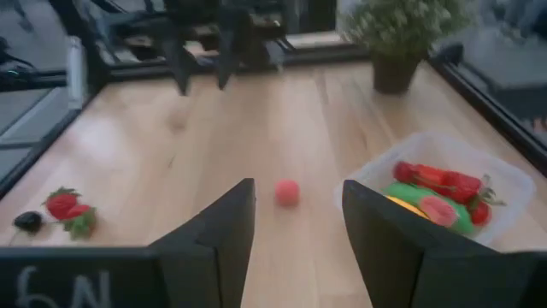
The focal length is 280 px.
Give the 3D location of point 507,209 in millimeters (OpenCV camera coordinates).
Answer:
(219, 52, 253)

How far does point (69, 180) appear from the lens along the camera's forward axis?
0.40 m

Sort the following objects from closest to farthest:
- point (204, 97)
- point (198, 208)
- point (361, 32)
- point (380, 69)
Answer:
1. point (198, 208)
2. point (361, 32)
3. point (380, 69)
4. point (204, 97)

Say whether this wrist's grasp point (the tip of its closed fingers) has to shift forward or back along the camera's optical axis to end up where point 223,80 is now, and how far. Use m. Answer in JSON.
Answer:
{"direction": "forward", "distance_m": 0.154}

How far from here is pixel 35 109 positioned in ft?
1.91

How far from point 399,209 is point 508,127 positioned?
0.43 metres

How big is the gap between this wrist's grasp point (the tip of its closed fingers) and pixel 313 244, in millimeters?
203

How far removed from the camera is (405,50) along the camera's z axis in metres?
0.40

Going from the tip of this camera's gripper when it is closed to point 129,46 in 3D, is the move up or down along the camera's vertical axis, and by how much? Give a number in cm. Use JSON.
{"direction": "up", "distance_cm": 13.9}

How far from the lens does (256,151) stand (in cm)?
41.4

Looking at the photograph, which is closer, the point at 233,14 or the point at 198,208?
the point at 233,14

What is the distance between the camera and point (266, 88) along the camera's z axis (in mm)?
561

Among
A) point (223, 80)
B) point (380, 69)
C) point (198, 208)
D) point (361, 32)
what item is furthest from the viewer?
point (380, 69)

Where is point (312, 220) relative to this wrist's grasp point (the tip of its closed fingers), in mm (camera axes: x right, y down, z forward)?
(36, 58, 206)

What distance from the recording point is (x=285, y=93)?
0.54 meters

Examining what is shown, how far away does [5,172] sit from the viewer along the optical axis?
425 mm

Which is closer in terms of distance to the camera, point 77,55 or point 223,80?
point 223,80

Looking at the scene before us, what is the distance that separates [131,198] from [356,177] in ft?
0.95

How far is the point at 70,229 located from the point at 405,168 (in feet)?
1.27

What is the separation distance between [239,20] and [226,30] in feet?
0.05

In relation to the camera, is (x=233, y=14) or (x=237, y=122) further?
(x=237, y=122)

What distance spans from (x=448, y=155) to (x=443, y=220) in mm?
109

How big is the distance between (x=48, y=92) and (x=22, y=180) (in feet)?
1.10

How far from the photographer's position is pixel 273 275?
0.27 meters

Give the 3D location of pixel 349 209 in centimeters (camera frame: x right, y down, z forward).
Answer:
(2.8, 2.0, 9.8)

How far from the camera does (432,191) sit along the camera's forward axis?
29.8cm

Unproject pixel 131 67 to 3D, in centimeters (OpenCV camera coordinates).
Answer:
(-33.7, -20.7, 65.6)
